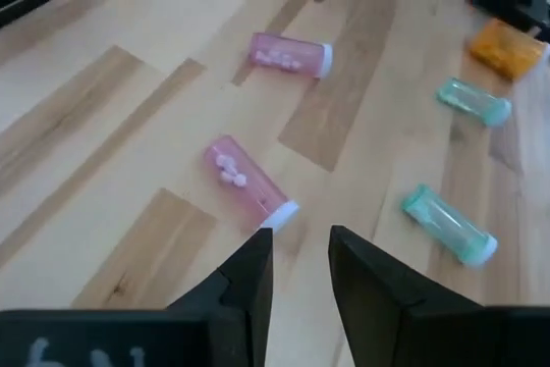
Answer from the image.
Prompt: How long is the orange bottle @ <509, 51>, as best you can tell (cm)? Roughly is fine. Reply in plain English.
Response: Roughly 7 cm.

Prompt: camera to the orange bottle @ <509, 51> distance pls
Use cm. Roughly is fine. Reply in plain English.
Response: Depth: 36 cm.

